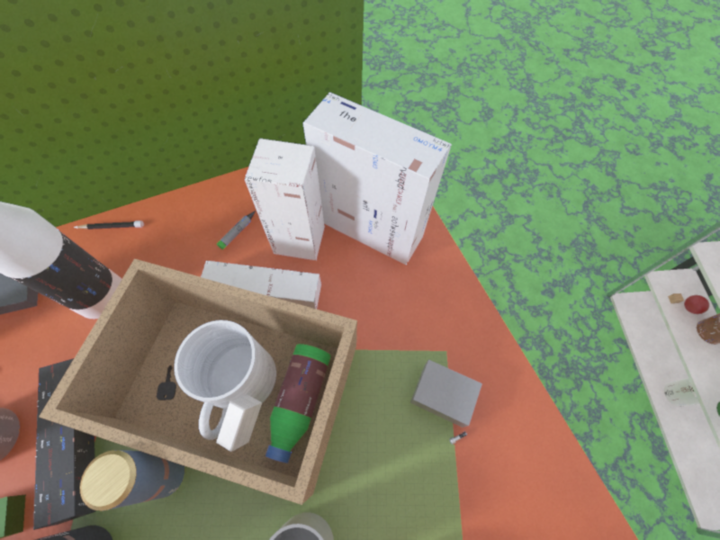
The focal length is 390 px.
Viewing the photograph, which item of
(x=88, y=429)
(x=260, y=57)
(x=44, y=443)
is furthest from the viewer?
(x=260, y=57)

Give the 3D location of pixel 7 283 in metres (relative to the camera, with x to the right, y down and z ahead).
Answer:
(-0.535, 0.020, 0.594)

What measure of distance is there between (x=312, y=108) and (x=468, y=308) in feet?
1.759

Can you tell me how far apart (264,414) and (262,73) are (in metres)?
0.591

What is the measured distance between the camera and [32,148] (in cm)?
66.6

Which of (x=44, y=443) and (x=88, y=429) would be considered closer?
(x=88, y=429)

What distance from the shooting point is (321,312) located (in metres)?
0.478

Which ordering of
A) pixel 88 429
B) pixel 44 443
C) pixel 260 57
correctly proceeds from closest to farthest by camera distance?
pixel 88 429 → pixel 44 443 → pixel 260 57

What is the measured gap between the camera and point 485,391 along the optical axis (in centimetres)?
55.7

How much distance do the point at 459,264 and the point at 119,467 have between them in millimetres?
521

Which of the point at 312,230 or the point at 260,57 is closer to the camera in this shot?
the point at 312,230

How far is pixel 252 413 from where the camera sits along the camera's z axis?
43.5 cm

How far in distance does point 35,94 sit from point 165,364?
0.459m

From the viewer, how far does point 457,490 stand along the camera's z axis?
503mm

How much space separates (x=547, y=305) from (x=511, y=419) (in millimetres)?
1202

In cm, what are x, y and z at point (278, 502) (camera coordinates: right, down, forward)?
(-10.3, 29.4, 49.4)

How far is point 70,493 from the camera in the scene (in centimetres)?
45.8

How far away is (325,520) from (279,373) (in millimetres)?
194

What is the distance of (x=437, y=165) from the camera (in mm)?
453

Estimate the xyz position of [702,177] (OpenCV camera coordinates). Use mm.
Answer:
(1668, -449, 1904)

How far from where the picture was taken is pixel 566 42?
233.0 centimetres

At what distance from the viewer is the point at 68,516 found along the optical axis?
44.9cm

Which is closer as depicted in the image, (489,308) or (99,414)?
(99,414)
